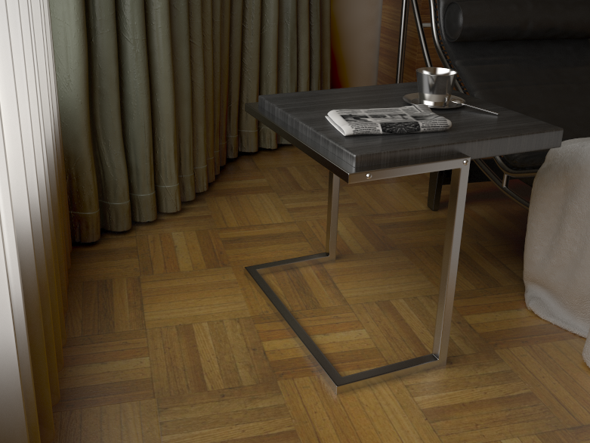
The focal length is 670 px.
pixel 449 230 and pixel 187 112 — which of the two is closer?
pixel 449 230

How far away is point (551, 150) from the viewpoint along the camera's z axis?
172 cm

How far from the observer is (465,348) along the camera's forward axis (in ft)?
5.30

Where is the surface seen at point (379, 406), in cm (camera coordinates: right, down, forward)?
(17, 37, 142)

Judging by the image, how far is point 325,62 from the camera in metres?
3.00

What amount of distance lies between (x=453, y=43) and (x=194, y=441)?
1521mm

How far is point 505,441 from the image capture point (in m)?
1.35

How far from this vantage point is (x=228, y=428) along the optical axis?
1343mm

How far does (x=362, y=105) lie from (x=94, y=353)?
85 centimetres

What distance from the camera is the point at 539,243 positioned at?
1.74 metres

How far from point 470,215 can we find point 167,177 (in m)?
1.03

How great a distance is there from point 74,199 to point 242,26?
3.29 feet

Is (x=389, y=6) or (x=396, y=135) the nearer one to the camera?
(x=396, y=135)

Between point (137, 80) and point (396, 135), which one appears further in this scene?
point (137, 80)

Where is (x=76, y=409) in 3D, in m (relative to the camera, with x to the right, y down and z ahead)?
(-0.44, 0.38, 1.37)

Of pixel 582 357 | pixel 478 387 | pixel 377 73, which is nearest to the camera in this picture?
pixel 478 387

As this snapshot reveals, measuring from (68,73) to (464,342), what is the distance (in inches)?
48.9

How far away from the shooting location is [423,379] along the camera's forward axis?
1.51 metres

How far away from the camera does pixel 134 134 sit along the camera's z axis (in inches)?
79.6

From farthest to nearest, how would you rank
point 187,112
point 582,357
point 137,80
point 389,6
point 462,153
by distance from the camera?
point 389,6
point 187,112
point 137,80
point 582,357
point 462,153

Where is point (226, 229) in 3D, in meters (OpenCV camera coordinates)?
(-0.22, 0.02, 2.15)

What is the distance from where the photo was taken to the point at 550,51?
225 cm

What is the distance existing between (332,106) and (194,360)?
0.67m
